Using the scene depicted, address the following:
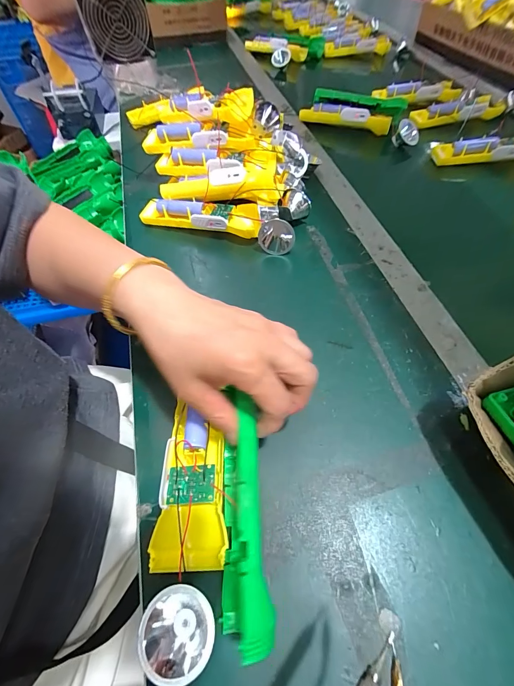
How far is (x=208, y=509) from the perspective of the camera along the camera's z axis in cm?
23.1

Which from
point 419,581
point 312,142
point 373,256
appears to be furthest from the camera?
point 312,142

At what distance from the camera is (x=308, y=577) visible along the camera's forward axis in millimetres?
216

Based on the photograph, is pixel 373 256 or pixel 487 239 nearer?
pixel 373 256

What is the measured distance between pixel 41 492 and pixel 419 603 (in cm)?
27.7

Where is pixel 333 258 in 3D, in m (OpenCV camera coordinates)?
(0.096, -0.106, 0.384)

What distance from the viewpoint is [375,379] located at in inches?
11.67

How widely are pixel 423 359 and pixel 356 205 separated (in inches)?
10.14

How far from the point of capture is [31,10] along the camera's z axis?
97.1 centimetres

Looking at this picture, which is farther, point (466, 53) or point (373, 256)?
point (466, 53)

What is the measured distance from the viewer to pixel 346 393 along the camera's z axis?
0.949 feet

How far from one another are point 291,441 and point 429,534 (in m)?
0.12

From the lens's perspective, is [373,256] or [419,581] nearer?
[419,581]

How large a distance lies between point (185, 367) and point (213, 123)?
39.6 centimetres

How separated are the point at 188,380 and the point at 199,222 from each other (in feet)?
0.87

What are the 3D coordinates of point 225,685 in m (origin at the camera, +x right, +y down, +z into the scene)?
(-0.019, 0.210, 0.188)

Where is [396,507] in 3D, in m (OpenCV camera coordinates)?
(0.109, 0.128, 0.237)

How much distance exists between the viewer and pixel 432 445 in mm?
261

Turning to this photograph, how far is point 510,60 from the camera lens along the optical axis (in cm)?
65.4

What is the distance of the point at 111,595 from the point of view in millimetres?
273

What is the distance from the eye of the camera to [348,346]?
12.43 inches

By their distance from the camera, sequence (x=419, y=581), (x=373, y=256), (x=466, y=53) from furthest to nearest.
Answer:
(x=466, y=53)
(x=373, y=256)
(x=419, y=581)

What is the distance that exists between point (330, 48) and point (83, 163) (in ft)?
2.26
